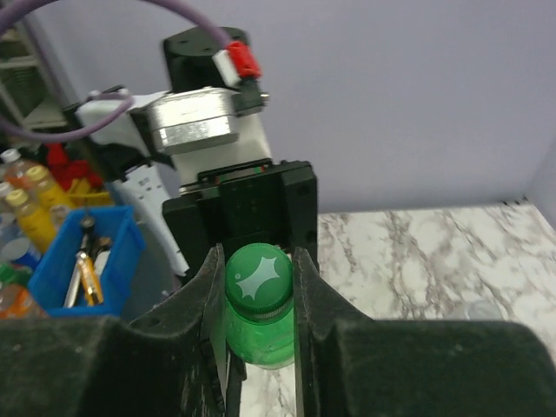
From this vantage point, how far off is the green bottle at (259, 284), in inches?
4.9
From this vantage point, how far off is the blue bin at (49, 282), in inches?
27.1
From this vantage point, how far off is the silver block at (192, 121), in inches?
6.5
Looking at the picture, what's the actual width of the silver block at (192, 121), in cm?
2.7
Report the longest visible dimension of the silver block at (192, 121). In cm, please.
4.2
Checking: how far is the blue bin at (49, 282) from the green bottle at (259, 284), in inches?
29.2
